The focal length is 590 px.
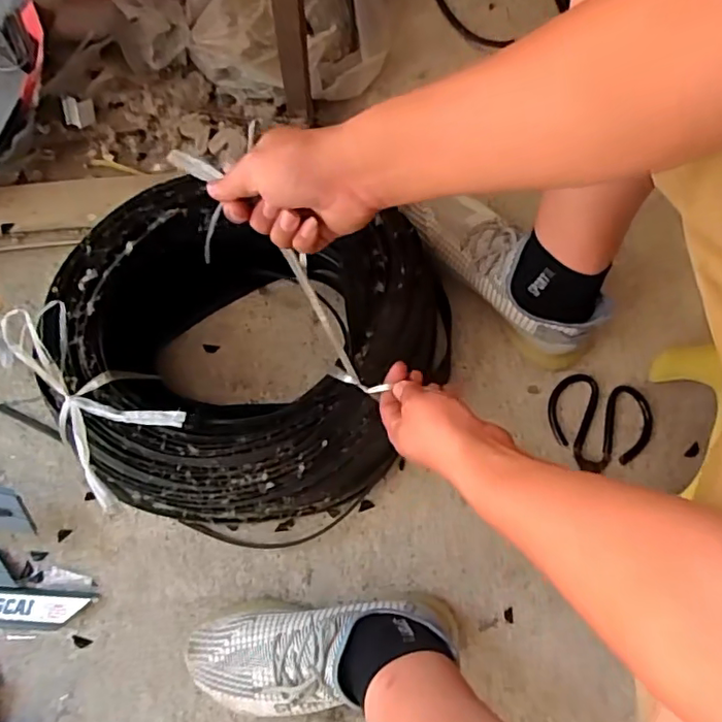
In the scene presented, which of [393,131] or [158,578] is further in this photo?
[158,578]

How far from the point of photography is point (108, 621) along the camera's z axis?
0.663 meters

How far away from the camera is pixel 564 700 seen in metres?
0.661

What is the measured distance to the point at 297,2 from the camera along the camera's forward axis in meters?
0.612

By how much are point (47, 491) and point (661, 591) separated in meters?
0.663

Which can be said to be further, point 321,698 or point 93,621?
point 93,621

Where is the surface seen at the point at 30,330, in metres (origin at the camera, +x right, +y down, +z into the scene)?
(-0.329, -0.030, 0.589)

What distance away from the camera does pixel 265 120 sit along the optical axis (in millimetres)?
783

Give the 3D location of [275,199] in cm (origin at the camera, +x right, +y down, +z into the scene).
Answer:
(-6.5, -12.3, 45.0)

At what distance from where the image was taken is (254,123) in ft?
2.522

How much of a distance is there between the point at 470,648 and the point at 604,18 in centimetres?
61.1

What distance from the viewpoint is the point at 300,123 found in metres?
0.789

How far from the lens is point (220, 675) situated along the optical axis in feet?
1.982

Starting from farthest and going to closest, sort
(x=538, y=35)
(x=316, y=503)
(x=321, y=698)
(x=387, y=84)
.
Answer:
(x=387, y=84) > (x=316, y=503) > (x=321, y=698) > (x=538, y=35)

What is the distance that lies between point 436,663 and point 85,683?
1.345 feet

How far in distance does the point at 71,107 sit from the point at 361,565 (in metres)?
0.677

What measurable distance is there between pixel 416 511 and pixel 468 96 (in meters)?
0.479

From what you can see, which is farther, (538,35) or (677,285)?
(677,285)

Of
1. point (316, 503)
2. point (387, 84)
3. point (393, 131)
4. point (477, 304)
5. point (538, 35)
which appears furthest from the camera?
point (387, 84)

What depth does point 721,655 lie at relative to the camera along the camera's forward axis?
0.248m

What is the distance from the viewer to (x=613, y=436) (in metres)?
0.724

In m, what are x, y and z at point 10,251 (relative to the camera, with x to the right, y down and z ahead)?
(-0.452, -0.142, 0.762)

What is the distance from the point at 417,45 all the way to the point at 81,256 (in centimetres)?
55.2
